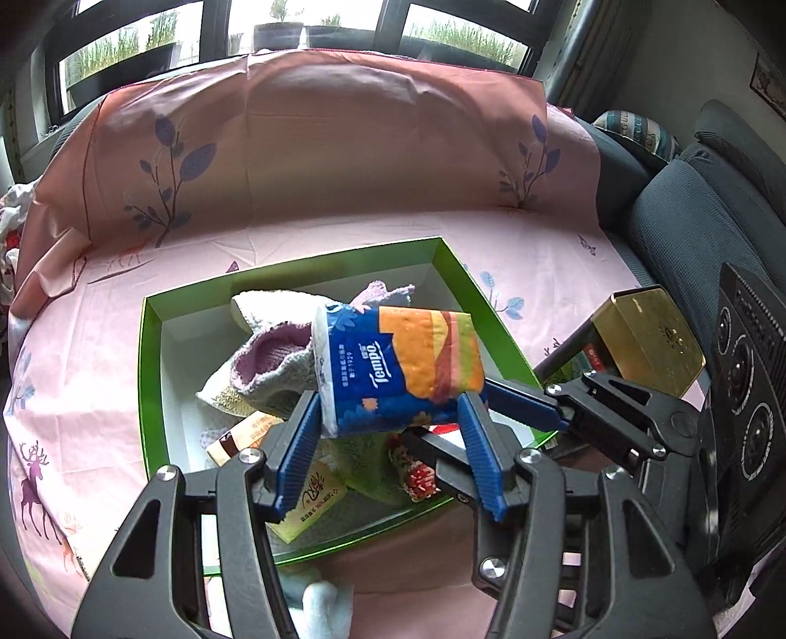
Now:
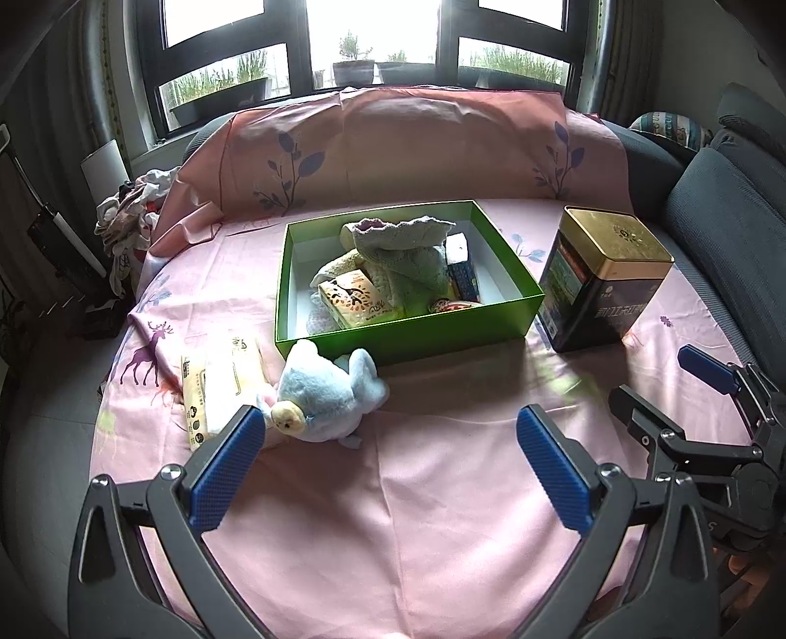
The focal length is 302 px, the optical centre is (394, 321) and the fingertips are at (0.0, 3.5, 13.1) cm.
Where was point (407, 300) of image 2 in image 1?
[355, 461]
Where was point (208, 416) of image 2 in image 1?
out of view
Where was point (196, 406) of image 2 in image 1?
out of view
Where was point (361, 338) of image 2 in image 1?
[308, 560]
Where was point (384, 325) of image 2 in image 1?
[337, 548]
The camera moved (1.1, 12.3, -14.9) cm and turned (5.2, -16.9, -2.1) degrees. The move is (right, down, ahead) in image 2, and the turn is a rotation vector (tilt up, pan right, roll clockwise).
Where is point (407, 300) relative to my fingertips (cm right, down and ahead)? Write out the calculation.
In image 1: (355, 461)
Lens distortion: small
Corrected for the turn = (355, 461) rotated by (-5.2, 16.9, 2.1) degrees = (439, 497)
Disparity in y = 497 - 300 = 197 px
Pixels from centre = 497 - 321 = 176 px
Depth = (focal length × move down - pixels from centre × move ahead) / disparity = (302 × 12.3 - 176 × (-14.9)) / 197 = (3714.6 - (-2622.4)) / 197 = 6337 / 197 = 32.2 cm
Right of the camera = (x - centre x) × depth / focal length = (407 - 394) × 32.2 / 302 = 1.4 cm
Down from the camera = (y - centre y) × depth / focal length = (300 - 321) × 32.2 / 302 = -2.2 cm
Offset = (right, down, depth) - fingertips = (1.4, -2.2, 32.2) - (0.0, 3.5, 13.1) = (1.4, -5.7, 19.1) cm
Is that point where the fingertips would close? no
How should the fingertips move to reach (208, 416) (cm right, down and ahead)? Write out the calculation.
In image 1: out of view, so can't triangulate
Depth by eye ≈ 21.0 cm
Right of the camera ≈ -15.6 cm
Down from the camera ≈ 7.9 cm
Offset = (right, down, depth) - fingertips = (-15.6, 7.9, 21.0) - (0.0, 3.5, 13.1) = (-15.6, 4.4, 7.9) cm
Is that point where the fingertips would close? no
